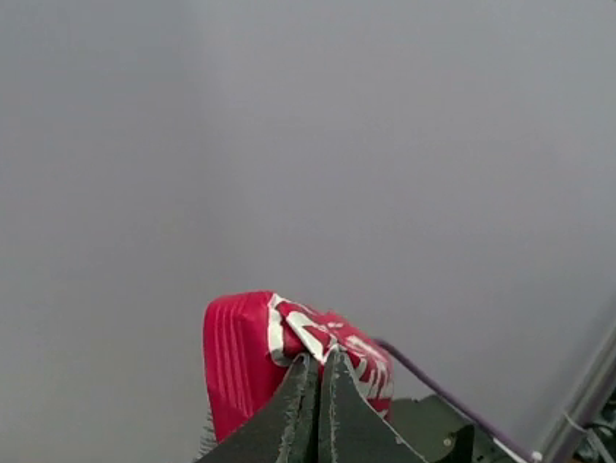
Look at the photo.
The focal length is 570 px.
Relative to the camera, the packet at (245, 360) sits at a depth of 0.147 m.
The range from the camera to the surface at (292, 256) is 0.744 m.
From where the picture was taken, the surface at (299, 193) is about 0.727 m away.
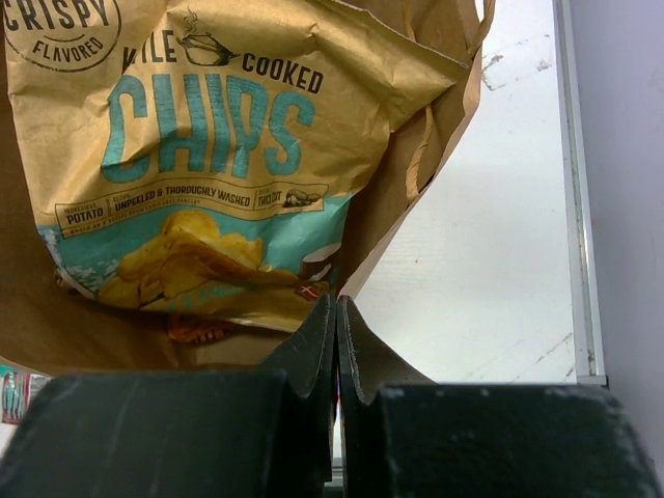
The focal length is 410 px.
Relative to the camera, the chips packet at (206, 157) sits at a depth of 0.216 m.
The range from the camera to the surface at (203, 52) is 0.191 m.
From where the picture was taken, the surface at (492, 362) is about 0.437 m away.
